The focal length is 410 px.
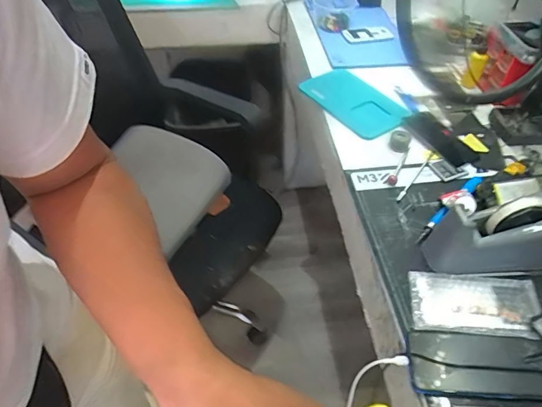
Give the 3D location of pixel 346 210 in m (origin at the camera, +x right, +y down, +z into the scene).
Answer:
(0.135, 0.012, 0.716)

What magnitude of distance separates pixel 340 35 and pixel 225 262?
0.616 metres

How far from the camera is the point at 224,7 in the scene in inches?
42.35

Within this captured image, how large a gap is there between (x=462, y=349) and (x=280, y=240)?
1.188 m

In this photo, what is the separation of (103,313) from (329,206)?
4.355 feet

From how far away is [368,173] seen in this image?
70.0 cm

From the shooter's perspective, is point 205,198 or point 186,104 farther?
point 186,104

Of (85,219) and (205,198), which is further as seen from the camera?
(205,198)

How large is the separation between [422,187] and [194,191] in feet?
1.790

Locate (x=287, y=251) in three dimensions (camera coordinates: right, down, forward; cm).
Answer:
(6.7, 19.3, 163.1)

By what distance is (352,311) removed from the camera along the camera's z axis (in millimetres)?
1349

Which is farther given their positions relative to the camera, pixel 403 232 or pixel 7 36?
pixel 403 232

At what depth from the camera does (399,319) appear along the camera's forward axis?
52.7 centimetres

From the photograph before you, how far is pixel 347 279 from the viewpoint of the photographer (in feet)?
4.793

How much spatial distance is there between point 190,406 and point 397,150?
606mm

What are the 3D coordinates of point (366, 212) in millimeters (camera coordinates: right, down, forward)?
(156, 14, 650)

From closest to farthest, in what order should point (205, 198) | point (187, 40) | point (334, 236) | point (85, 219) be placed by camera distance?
point (85, 219), point (205, 198), point (187, 40), point (334, 236)

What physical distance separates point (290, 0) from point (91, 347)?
3.061 feet

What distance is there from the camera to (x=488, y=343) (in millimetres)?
502

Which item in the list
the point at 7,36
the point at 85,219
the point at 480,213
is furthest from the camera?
the point at 480,213

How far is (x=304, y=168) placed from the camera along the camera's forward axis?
145.9cm

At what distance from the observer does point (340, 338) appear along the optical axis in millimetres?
1328

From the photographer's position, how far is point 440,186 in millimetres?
701
